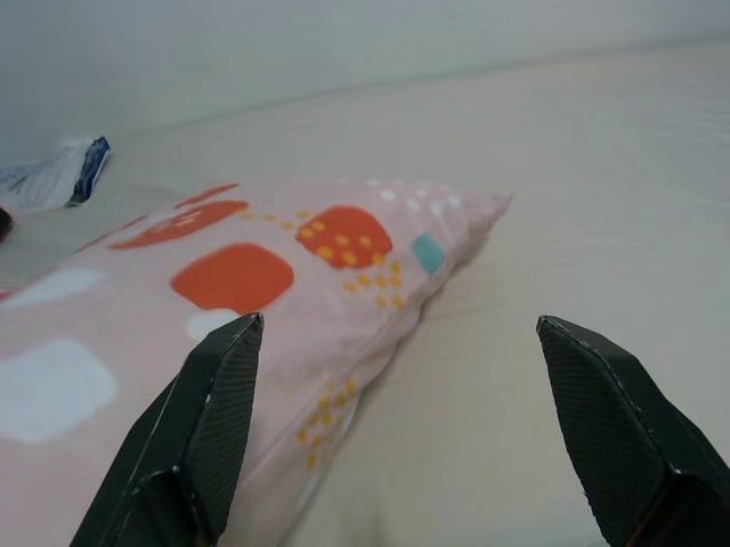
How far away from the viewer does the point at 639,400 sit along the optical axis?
78mm

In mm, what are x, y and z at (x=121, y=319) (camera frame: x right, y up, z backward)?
(-117, -24, -221)

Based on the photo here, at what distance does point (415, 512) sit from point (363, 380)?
0.288ft

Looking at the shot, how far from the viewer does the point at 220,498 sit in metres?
0.079

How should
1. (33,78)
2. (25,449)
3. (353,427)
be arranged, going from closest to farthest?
(25,449)
(353,427)
(33,78)

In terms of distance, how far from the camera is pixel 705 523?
0.069 metres

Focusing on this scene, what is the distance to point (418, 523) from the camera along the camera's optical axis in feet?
0.894

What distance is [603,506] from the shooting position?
3.33 inches

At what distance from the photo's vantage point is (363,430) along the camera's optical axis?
0.321 meters

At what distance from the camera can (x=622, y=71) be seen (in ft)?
2.637

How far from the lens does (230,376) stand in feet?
0.292

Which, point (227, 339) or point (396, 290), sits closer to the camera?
point (227, 339)

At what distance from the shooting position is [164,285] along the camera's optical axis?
254mm

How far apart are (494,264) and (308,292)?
0.226 metres

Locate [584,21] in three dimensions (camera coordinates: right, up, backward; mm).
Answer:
(422, 477, -881)

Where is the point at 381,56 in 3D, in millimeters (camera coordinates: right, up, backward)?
(31, 408, -881)

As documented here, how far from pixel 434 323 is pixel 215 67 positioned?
0.719 m

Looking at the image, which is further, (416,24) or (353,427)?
(416,24)

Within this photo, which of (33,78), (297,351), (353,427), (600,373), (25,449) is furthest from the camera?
(33,78)

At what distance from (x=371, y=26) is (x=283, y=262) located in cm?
72.2

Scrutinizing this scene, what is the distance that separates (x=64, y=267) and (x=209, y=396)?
0.815 ft

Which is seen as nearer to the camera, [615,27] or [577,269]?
[577,269]

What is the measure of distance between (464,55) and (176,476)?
97.1cm
